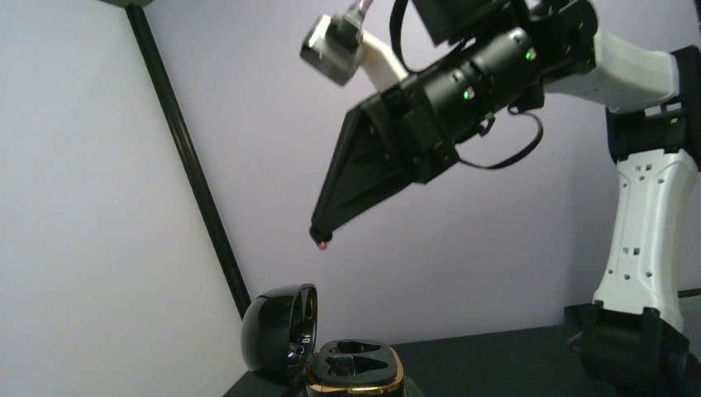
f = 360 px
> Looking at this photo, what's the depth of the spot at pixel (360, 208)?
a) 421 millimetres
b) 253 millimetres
b
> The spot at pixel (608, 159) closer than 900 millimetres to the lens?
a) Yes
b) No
a
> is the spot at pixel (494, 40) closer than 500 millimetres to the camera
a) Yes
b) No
a
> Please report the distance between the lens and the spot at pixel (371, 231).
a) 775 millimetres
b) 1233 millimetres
a
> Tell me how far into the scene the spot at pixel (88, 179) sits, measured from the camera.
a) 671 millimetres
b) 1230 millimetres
a
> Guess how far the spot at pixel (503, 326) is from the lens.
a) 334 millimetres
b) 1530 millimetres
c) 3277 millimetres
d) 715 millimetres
d
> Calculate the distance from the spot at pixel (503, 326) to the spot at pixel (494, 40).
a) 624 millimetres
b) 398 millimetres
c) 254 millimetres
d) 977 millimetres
a
